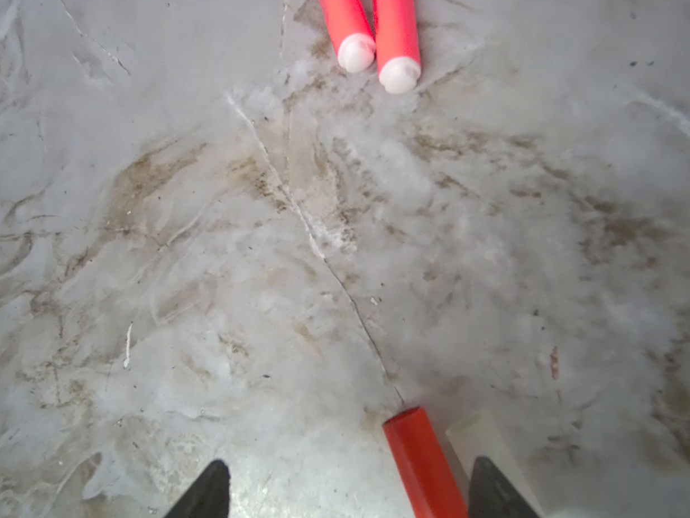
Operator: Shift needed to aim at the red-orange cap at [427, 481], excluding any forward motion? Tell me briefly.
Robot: Shift it 2.3 centimetres right and 2.0 centimetres down.
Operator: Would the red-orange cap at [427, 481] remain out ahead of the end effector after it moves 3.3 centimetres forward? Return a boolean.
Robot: False
